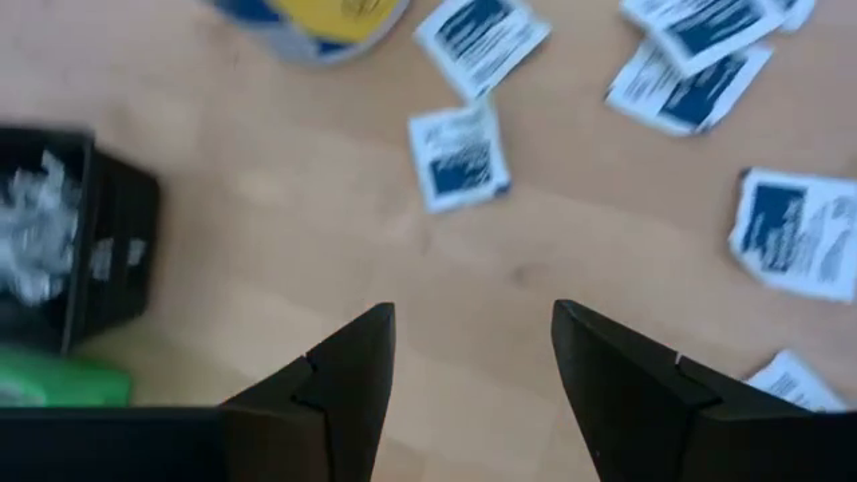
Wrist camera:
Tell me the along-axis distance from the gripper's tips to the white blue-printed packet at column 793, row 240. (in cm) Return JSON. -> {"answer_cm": 6.8}
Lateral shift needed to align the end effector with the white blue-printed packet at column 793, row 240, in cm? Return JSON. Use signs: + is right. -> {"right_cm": 13.6}
